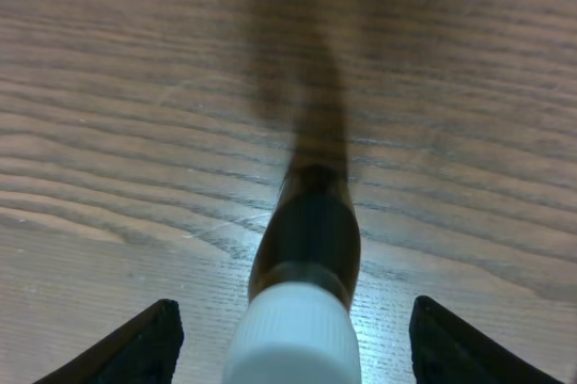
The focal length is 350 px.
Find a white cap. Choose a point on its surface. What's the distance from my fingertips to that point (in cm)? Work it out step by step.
Where the fingertips would meet: pixel (283, 315), depth ≈ 9.5 cm
White cap: pixel (295, 341), depth ≈ 6.7 cm
Forward = object depth − fingertip depth = 6.7 − 9.5 = -2.8 cm
Right of the fingertips ≈ 0.3 cm
Down from the fingertips ≈ -0.5 cm
Distance = √(forward² + right² + down²) = √((-2.8)² + 0.3² + (-0.5)²) = 2.9 cm
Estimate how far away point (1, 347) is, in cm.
22.7
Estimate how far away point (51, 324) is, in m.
0.22
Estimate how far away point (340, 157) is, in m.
0.17
